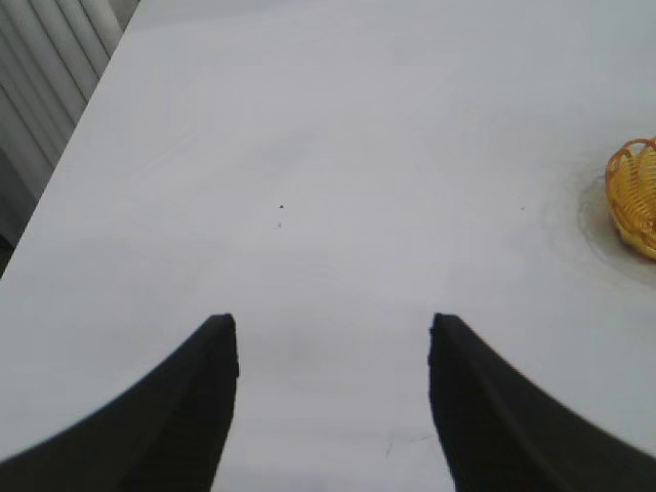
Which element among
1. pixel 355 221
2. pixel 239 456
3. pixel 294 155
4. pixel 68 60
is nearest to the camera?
pixel 239 456

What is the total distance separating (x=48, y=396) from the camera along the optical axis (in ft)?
1.132

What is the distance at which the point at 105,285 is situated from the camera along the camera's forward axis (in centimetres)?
39.3

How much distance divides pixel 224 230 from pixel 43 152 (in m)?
0.585

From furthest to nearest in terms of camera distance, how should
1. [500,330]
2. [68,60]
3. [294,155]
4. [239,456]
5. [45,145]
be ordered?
[45,145]
[68,60]
[294,155]
[500,330]
[239,456]

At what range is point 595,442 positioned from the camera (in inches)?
2.86

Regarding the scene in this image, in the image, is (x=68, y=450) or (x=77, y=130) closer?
(x=68, y=450)

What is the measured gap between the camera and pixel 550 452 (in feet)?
0.229

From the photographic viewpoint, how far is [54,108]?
79.7cm

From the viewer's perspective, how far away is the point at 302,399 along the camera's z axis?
0.344m

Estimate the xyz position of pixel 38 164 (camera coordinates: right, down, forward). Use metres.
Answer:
(-0.477, -0.109, 0.860)

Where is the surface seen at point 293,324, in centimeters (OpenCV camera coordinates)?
(-2.9, 6.5, 37.5)

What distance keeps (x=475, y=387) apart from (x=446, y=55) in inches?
20.48

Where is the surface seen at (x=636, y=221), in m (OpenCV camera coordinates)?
(0.222, -0.008, 0.393)

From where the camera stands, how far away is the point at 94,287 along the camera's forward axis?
0.391 meters

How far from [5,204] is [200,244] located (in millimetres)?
659

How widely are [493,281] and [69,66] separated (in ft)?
2.191

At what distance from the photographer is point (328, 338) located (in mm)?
369

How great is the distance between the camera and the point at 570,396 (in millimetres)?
345

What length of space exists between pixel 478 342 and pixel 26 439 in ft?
1.089

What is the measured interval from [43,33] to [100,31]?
0.071 metres

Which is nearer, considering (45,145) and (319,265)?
(319,265)

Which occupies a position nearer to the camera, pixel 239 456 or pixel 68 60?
pixel 239 456
